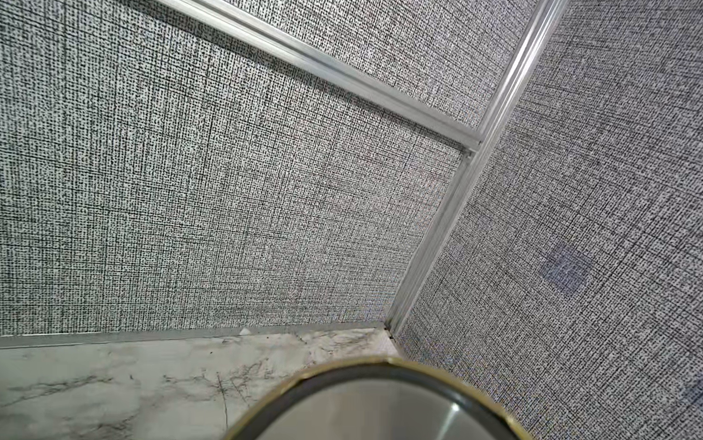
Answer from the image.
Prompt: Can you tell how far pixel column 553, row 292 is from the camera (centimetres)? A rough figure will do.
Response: The depth is 51 centimeters.

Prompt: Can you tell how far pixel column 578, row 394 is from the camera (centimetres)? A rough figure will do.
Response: The depth is 46 centimeters.

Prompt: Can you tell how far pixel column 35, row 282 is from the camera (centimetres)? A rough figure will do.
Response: The depth is 47 centimeters.

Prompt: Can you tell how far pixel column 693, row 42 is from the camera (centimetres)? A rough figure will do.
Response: The depth is 42 centimeters.

